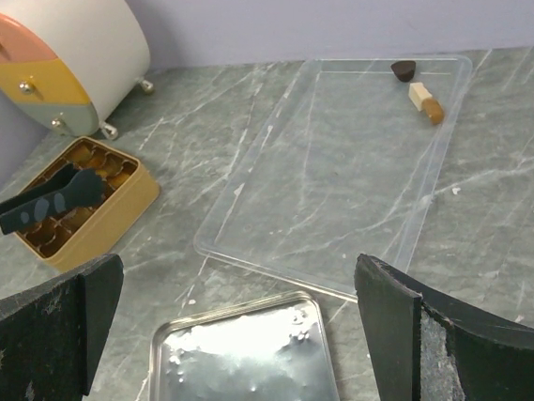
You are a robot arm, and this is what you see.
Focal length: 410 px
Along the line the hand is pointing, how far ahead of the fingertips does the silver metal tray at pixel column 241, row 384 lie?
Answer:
around 4.4 cm
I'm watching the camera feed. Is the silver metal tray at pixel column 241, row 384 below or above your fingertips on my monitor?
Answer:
below
